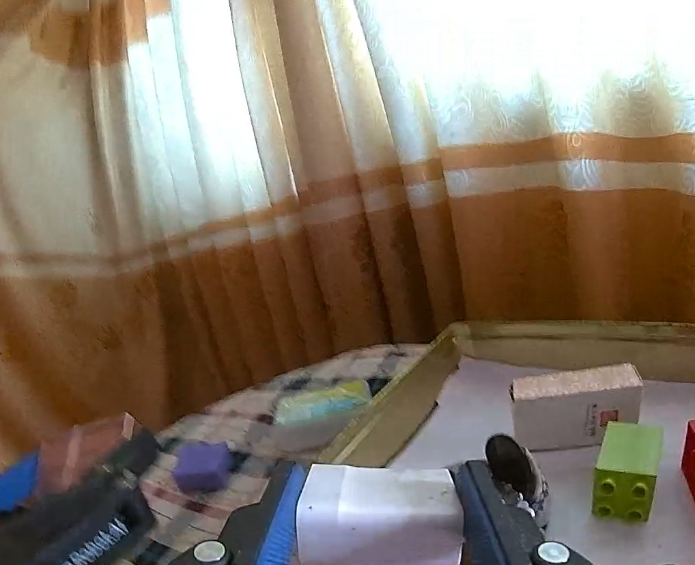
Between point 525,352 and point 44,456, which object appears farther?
point 525,352

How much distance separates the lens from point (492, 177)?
50.1cm

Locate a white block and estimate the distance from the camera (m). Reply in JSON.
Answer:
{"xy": [378, 518], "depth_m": 0.095}

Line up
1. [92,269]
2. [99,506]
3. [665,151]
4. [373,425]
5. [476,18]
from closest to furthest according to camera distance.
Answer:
[99,506], [373,425], [665,151], [476,18], [92,269]

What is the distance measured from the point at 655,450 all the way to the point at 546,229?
399 mm

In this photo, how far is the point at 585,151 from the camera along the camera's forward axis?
1.271 feet

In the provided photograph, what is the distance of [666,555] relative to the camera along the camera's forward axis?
0.114 metres

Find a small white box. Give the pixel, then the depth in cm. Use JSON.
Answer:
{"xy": [578, 405], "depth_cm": 19.8}

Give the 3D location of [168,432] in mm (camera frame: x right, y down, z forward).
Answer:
(-175, 136, 358)

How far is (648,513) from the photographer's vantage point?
5.29 inches

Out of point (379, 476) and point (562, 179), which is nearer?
point (379, 476)

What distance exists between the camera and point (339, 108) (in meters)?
0.621

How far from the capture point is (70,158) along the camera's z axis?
1007 mm

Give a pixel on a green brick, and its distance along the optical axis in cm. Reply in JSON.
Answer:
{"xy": [626, 470], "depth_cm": 14.1}

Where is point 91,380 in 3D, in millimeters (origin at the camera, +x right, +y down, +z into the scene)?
(-706, 231, 973)

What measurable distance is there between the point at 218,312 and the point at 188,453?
0.847m

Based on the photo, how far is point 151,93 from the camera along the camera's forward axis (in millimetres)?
1054

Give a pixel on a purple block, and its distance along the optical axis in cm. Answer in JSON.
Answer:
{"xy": [201, 466], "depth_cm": 27.5}

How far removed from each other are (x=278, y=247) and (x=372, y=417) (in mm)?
632

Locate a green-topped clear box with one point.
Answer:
(322,408)

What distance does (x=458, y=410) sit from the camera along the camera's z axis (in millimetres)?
280

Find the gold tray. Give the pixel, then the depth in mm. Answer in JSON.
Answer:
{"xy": [612, 333], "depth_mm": 250}

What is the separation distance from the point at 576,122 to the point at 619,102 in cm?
8.5
